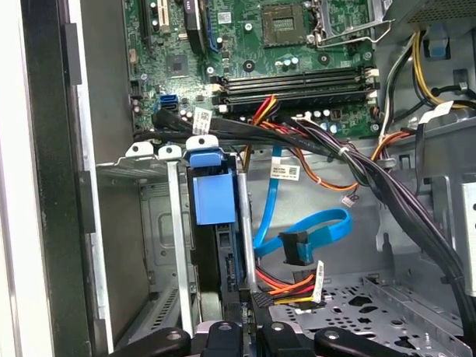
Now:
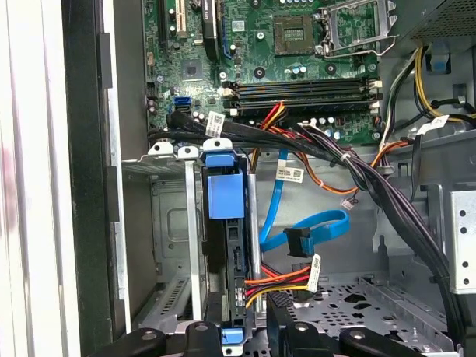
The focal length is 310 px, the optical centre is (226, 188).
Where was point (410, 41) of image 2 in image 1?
[406, 26]
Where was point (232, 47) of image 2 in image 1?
[219, 40]
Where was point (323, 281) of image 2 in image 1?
[325, 283]
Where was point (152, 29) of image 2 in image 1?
[133, 24]
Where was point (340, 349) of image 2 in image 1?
on the gripper
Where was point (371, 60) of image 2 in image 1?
[366, 48]
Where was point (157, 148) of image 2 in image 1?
[135, 149]
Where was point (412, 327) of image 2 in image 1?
[424, 332]
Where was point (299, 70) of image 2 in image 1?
[291, 61]
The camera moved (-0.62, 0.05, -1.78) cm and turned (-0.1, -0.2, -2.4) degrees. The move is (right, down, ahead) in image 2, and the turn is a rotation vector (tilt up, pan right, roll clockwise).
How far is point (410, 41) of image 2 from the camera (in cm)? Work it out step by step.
Same point in image 1: (406, 26)
Lens distortion: small
Corrected for the turn = (406, 26) rotated by (0.1, 0.2, 2.4) degrees = (414, 33)
Parallax in y = 33 - 41 = -8 px, too small to triangulate
Depth by eye ~ 29.6 cm
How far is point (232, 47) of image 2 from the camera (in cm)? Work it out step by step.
Same point in image 1: (219, 40)
Lens distortion: small
Corrected for the turn = (219, 40) rotated by (0.1, 0.2, 2.4) degrees = (226, 39)
Parallax in y = 39 - 47 = -8 px, too small to triangulate
Depth by eye ~ 31.5 cm
